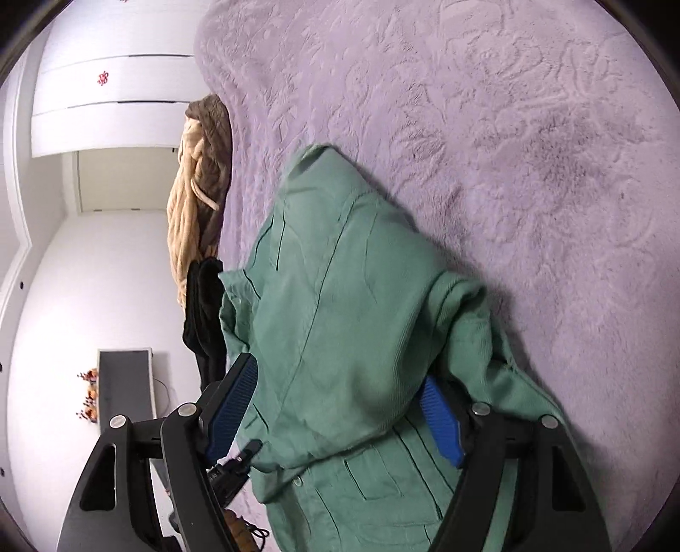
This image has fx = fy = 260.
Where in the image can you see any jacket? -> x=340, y=297
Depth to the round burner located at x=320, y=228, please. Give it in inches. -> No round burner in view.
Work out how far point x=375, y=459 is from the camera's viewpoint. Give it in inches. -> Approx. 6 inches.
